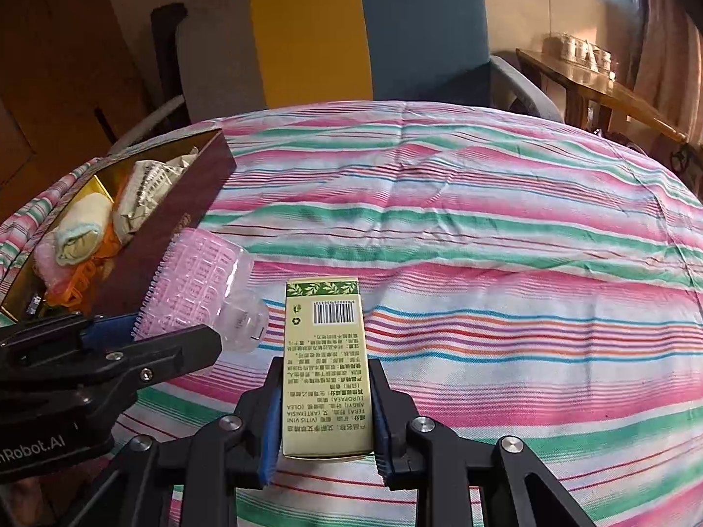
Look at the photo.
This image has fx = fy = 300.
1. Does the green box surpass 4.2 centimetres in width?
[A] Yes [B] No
B
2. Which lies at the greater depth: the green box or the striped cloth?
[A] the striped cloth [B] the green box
A
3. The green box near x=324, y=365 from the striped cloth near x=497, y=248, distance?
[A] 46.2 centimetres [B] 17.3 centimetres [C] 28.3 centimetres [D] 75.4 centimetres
B
